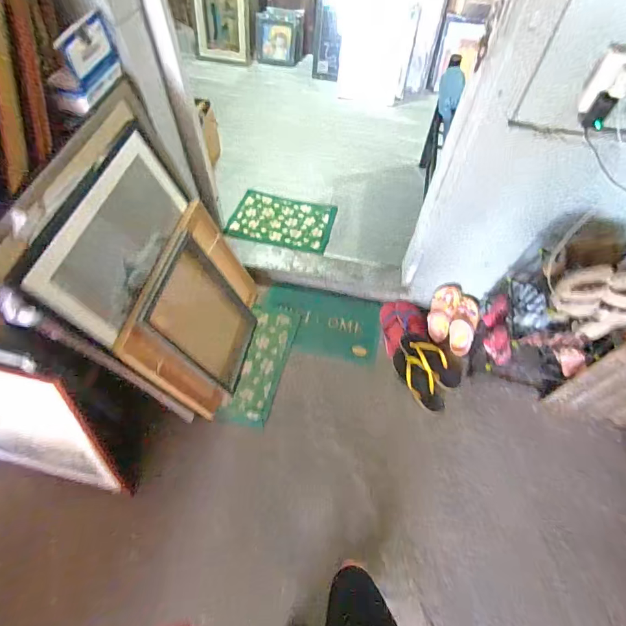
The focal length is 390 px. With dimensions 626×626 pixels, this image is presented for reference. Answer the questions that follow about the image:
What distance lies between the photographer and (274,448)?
1.454 metres

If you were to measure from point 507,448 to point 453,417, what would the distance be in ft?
0.711

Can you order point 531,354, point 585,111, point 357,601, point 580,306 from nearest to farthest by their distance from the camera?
1. point 357,601
2. point 585,111
3. point 580,306
4. point 531,354

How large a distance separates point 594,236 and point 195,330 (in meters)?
1.378

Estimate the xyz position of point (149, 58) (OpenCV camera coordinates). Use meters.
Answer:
(-0.506, -0.786, 1.207)

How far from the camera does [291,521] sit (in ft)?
4.407

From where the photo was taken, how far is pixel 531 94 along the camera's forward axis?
96.1cm

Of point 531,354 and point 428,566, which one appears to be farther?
point 531,354

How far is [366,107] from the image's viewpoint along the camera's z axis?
260.8cm

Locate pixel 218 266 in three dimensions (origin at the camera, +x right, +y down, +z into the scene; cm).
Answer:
(-34.9, -17.3, 143.7)

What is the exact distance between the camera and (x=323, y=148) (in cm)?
276.3

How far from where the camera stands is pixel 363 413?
150.2 cm

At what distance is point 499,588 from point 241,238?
1754 millimetres

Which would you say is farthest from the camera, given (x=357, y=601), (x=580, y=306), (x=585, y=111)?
(x=580, y=306)

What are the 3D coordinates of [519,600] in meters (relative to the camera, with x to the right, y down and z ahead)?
(0.656, 0.914, 1.242)

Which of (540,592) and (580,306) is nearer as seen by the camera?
(580,306)

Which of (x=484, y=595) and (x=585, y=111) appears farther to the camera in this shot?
(x=484, y=595)

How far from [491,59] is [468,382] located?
44.01 inches

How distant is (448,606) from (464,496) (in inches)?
13.19

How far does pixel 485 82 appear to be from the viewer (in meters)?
0.956

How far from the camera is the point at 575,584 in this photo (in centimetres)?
126.5

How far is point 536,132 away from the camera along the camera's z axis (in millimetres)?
1030

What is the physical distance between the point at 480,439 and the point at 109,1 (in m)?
1.816
